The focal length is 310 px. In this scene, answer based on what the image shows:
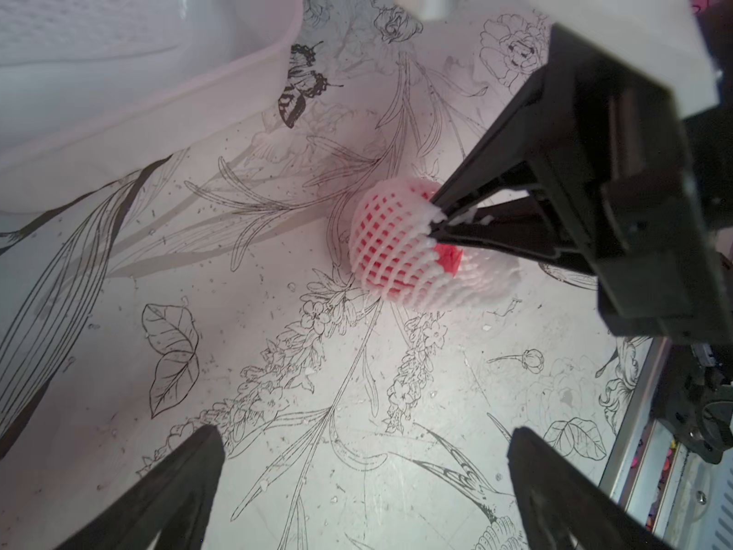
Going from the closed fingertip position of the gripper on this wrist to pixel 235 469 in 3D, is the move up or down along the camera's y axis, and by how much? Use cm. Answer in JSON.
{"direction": "down", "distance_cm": 6.6}

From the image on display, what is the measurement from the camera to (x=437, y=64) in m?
0.31

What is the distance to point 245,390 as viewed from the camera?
0.21 meters

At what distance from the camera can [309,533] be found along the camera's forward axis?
19.8 centimetres

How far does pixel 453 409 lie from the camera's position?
0.24 metres

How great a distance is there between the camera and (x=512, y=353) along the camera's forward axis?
0.26 metres

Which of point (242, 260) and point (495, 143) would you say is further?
point (242, 260)

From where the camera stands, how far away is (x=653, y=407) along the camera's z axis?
0.28m

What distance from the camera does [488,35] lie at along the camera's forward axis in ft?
1.11

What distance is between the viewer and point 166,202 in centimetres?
22.0

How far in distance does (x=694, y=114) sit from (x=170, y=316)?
25.5 cm

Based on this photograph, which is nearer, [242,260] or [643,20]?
[643,20]

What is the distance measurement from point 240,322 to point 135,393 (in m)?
0.07

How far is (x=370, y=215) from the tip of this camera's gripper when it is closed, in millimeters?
117

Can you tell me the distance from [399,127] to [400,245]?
0.16 metres

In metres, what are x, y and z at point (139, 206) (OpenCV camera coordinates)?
(-0.159, -0.045, 0.215)

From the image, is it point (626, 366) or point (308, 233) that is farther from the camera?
point (626, 366)

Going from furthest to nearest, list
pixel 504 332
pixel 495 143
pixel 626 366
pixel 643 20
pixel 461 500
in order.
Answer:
1. pixel 626 366
2. pixel 504 332
3. pixel 461 500
4. pixel 495 143
5. pixel 643 20

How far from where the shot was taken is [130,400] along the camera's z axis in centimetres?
19.0

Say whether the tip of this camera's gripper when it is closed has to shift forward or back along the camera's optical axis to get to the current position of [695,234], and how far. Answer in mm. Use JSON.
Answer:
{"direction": "back", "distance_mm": 32}

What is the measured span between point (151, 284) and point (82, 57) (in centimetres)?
16.7

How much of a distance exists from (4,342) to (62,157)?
110 millimetres

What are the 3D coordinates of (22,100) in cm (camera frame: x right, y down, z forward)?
(-23.4, -11.1, 20.7)

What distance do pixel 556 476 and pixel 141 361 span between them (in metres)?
0.22

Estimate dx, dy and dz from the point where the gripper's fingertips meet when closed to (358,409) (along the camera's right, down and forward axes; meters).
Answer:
(-0.006, 0.041, 0.125)

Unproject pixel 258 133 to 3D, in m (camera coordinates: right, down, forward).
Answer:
(-0.088, -0.107, 0.247)

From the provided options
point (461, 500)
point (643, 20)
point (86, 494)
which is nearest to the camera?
point (643, 20)
